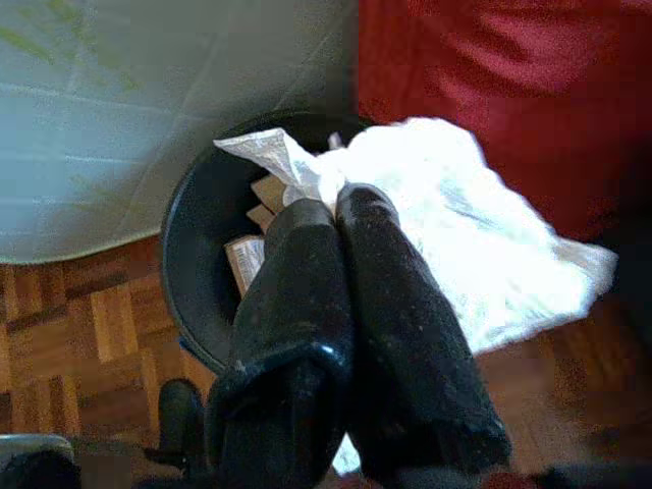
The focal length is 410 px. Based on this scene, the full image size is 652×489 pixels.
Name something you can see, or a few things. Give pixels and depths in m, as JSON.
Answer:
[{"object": "black bin", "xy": [198, 256], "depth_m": 0.457}, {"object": "crumpled white paper", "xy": [459, 246], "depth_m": 0.119}]

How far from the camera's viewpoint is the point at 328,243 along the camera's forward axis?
0.217ft

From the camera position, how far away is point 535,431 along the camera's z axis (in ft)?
1.988

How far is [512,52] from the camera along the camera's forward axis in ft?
0.999

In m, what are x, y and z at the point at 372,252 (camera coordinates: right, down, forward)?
(0.008, 0.002, 0.066)

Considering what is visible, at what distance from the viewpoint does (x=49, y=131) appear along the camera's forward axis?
1.419 ft

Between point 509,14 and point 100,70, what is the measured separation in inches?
13.73

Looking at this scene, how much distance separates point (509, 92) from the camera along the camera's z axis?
35.0 centimetres

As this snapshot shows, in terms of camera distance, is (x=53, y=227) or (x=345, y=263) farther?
(x=53, y=227)

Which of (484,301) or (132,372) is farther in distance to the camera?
(132,372)

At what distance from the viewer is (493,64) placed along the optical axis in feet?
1.042

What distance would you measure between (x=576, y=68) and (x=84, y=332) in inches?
30.39

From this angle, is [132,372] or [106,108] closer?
[106,108]

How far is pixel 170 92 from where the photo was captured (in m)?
0.435

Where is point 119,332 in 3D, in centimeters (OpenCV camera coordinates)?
(-34.3, 15.3, 69.2)

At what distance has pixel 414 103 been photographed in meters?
0.386

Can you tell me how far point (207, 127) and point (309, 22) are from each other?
0.182m

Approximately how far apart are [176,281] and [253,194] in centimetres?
16.7
